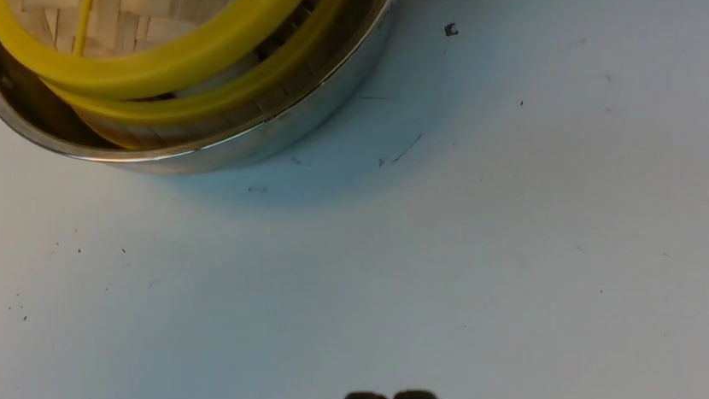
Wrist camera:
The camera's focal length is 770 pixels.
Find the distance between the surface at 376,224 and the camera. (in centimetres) Around 42.4cm.
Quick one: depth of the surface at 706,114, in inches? 16.0in, roughly.
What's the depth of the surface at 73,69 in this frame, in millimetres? Approximately 357mm.
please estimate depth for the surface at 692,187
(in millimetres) 390mm from the camera.
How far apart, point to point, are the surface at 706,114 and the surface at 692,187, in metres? I get 0.043m.
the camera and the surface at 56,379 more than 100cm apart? No.
